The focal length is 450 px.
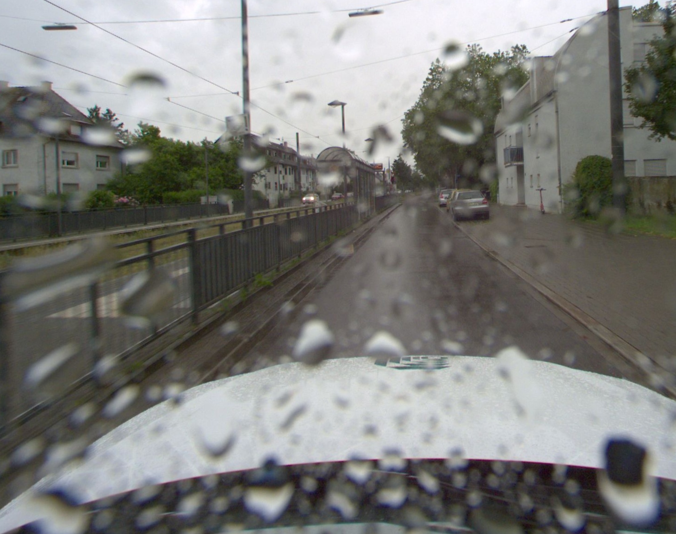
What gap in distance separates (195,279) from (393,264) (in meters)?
5.09

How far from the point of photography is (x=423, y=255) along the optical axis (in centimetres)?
1031

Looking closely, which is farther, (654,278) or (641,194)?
(641,194)

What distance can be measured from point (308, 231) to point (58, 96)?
156ft

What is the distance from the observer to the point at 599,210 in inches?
597

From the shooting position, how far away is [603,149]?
18.2 meters

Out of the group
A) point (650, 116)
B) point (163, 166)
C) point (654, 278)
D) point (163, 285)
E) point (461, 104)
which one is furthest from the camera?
point (163, 166)

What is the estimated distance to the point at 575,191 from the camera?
50.7 ft

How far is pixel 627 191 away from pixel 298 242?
12.9 m

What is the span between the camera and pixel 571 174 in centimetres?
1869

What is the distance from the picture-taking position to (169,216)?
2591cm

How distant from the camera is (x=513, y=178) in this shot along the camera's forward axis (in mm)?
29224

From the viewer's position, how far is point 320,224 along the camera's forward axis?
1100 cm

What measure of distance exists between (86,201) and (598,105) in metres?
28.8

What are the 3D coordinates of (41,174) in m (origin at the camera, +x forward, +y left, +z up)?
(41.28, 24.52, 8.04)

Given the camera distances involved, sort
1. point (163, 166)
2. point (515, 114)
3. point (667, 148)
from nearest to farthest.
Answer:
point (667, 148) < point (515, 114) < point (163, 166)

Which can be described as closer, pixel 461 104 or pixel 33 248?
pixel 33 248

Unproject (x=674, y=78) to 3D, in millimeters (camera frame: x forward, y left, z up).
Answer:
(10365, -9164, 4934)

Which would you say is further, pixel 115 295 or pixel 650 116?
pixel 650 116

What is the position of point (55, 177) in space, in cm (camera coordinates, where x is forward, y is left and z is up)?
(4273, 2428, 799)

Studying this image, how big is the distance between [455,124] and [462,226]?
25701 mm

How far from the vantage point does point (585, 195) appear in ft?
49.9

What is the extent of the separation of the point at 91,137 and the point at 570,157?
45.3 metres
